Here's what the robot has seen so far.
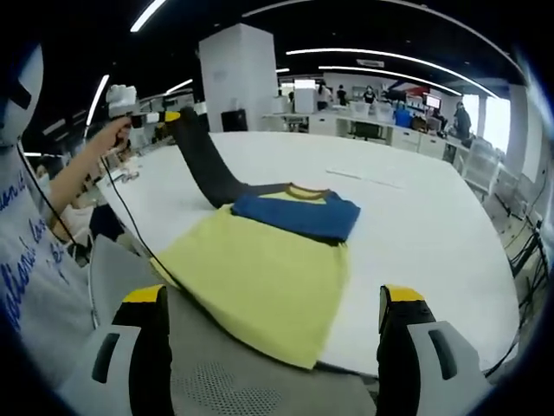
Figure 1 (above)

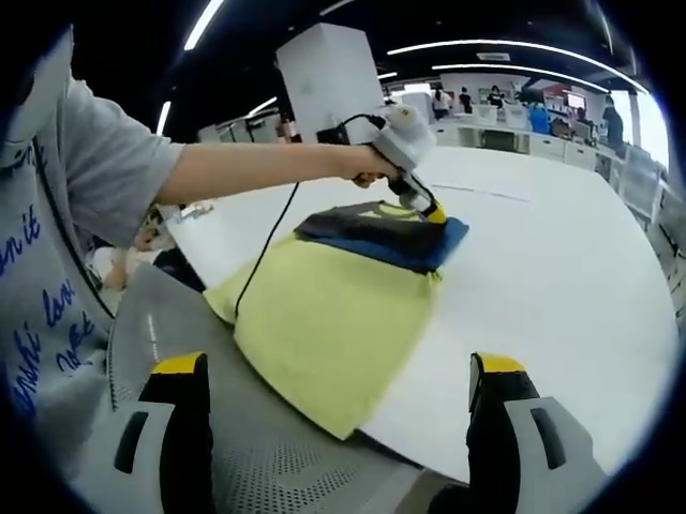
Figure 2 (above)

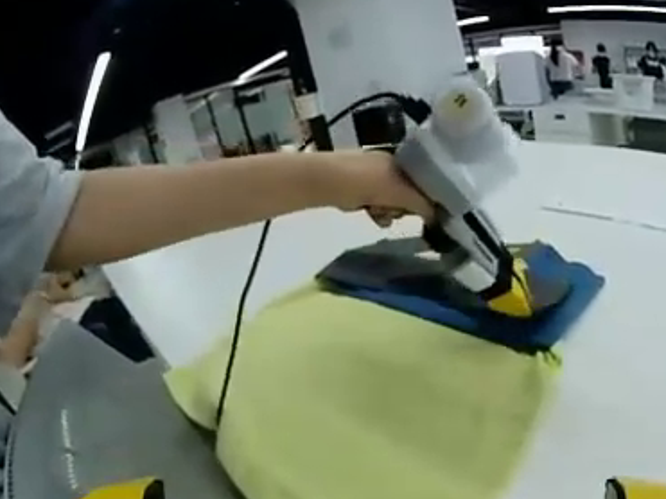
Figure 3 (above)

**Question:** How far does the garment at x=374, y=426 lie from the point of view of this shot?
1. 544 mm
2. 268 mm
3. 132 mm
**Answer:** 2

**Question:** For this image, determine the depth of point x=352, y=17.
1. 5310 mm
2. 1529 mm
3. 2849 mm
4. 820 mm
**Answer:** 3

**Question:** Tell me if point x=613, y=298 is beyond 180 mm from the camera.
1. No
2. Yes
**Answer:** 2

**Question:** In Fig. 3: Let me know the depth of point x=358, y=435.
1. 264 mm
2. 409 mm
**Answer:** 1

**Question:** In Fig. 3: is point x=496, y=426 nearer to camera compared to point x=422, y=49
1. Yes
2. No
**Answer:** 1

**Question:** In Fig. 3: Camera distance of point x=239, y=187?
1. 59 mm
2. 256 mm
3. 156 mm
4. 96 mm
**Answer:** 2

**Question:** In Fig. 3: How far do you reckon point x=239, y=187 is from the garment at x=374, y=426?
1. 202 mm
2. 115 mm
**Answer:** 1

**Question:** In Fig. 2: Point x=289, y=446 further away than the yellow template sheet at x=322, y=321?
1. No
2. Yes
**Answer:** 1

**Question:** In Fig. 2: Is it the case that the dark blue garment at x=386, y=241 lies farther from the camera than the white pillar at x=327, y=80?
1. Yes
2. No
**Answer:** 2

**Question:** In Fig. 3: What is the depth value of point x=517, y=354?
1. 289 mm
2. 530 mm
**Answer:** 1

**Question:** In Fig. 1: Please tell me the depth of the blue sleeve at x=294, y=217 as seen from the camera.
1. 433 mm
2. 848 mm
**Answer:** 1

